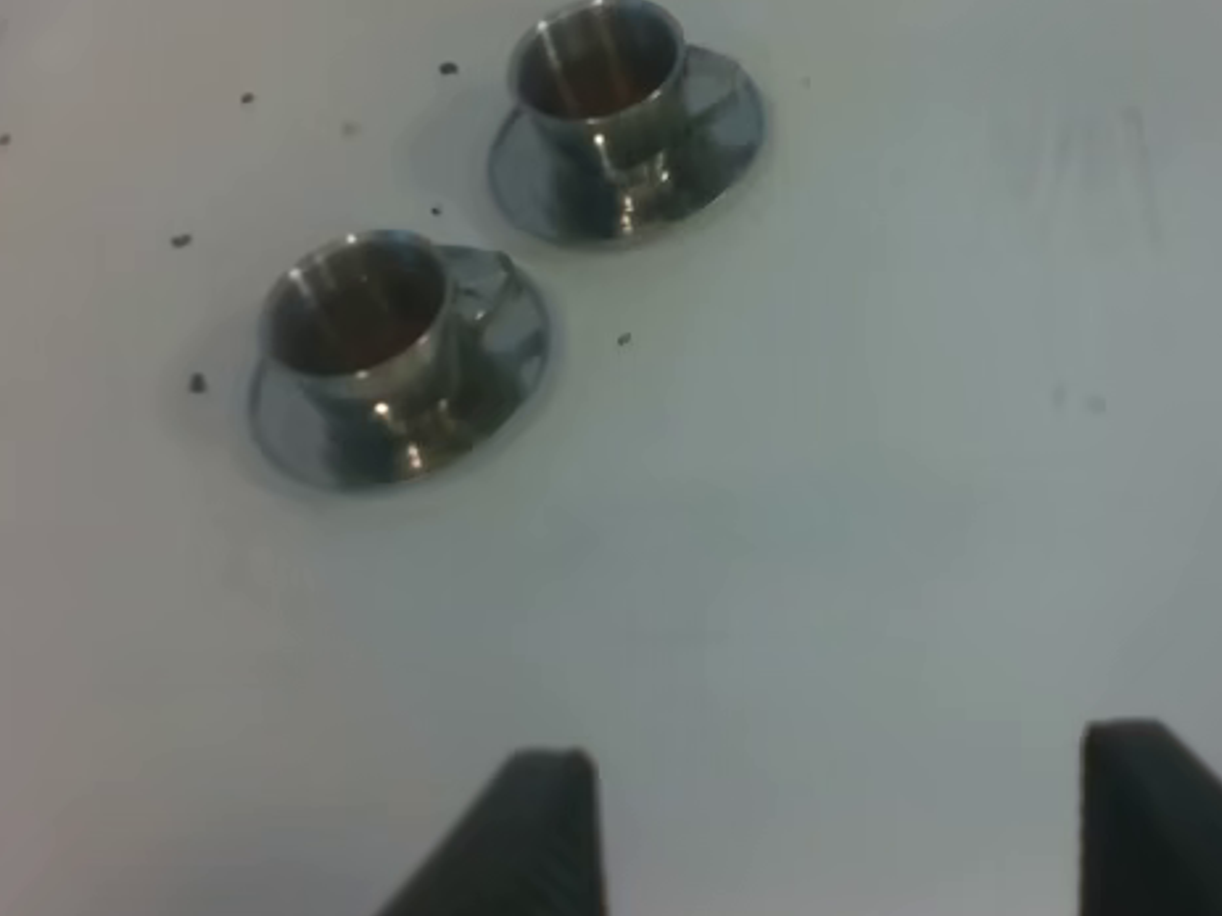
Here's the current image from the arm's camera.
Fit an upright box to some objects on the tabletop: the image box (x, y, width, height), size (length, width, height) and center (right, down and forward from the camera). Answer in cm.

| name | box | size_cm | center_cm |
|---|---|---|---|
| metal saucer | [248, 245, 304, 246] | [9.6, 6.6, 2.0] | [-6.2, -2.3, 50.7] |

